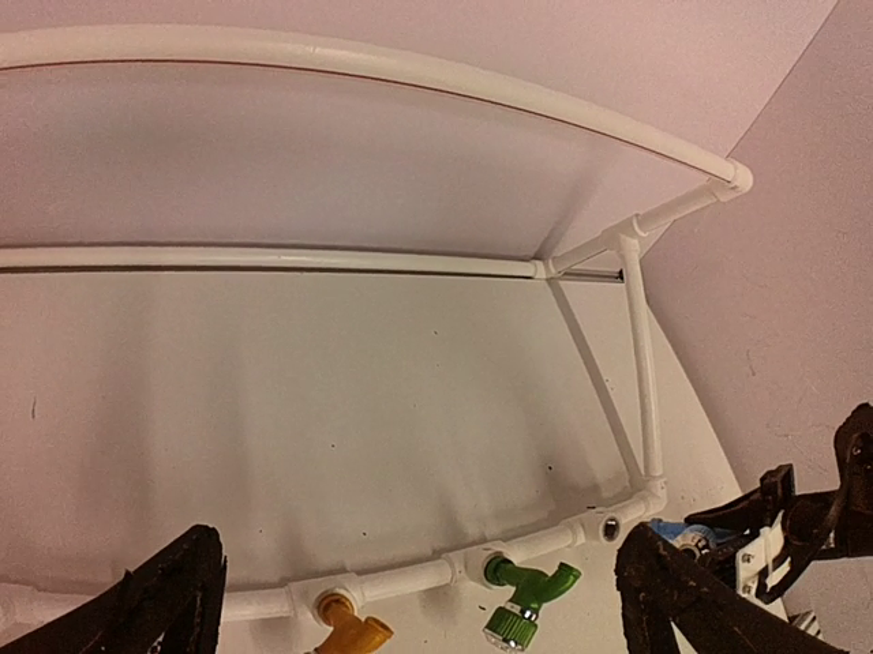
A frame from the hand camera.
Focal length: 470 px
Is the pipe located at x=195, y=44 lost if only the left half of the frame is kept?
No
Going to the green faucet located at x=510, y=630 after the pipe located at x=195, y=44, would the gripper head left or right?
Right
In pixel coordinates where y counts downward from the top row, which of the green faucet located at x=510, y=630 or the pipe located at x=195, y=44 has the larger y value?
The green faucet
In image coordinates where y increases downward, which object has the bigger y value: the pipe located at x=195, y=44 or the green faucet located at x=510, y=630?
The green faucet
